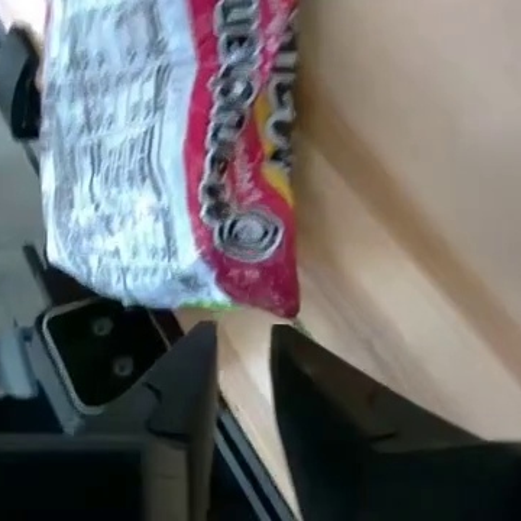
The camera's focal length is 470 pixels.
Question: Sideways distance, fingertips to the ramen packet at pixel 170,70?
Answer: Left: 18 millimetres

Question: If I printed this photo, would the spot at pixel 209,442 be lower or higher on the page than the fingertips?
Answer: Lower

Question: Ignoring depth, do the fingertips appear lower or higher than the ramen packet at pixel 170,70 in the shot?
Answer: Lower

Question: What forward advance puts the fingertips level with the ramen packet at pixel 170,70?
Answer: Around 24 millimetres

